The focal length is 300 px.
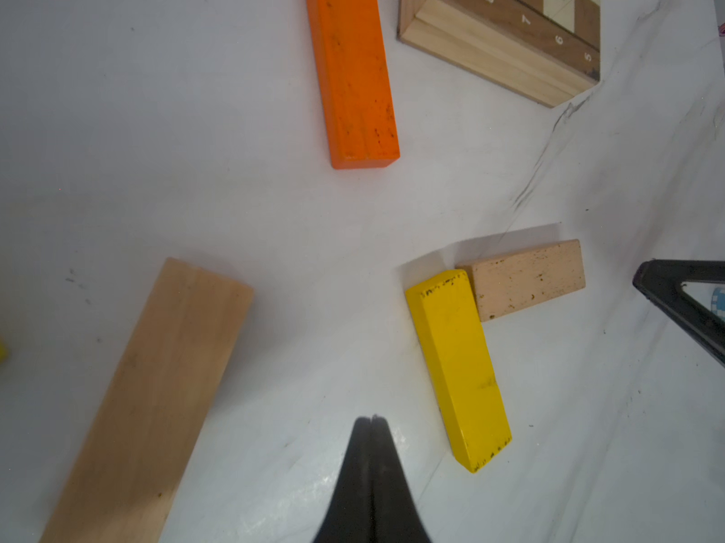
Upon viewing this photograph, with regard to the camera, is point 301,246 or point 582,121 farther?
point 582,121

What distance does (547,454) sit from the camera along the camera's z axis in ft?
0.622

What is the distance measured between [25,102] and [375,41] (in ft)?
0.407

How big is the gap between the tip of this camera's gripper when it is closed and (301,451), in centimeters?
4.9

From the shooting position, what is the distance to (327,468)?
134 mm

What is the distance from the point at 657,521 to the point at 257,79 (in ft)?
1.315

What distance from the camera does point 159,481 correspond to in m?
0.098

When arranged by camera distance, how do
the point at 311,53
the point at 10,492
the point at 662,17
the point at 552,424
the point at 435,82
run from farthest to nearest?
the point at 662,17 > the point at 552,424 > the point at 435,82 > the point at 311,53 > the point at 10,492

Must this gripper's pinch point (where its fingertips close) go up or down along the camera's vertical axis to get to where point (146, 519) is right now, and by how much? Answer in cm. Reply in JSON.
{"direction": "down", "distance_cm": 2.3}

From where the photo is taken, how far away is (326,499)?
0.438 feet

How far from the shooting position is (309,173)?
0.133 metres

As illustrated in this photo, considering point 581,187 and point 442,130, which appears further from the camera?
point 581,187

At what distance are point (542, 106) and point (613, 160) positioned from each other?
0.084m

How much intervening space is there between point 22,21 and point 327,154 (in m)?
0.103

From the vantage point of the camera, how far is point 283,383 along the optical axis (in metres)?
0.127

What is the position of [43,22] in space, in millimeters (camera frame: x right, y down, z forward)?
(-103, -75, 99)

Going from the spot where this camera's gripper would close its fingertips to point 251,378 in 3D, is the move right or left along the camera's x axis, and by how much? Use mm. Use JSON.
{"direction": "left", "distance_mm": 46}

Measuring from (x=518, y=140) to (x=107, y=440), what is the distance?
0.231m

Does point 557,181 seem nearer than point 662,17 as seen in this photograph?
Yes

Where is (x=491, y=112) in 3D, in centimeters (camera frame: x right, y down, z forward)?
(7.6, -8.8, 17.7)

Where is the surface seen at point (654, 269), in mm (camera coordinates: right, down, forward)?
(156, -1, 158)

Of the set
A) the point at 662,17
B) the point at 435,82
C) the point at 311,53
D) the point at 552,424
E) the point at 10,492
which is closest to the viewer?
the point at 10,492

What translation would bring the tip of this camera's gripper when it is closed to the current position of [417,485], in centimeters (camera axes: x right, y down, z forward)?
(2.4, 5.0, 5.4)

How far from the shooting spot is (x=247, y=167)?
0.123 metres

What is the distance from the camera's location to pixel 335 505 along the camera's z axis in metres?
0.065

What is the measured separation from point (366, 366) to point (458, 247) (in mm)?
76

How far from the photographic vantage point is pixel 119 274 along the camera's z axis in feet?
0.349
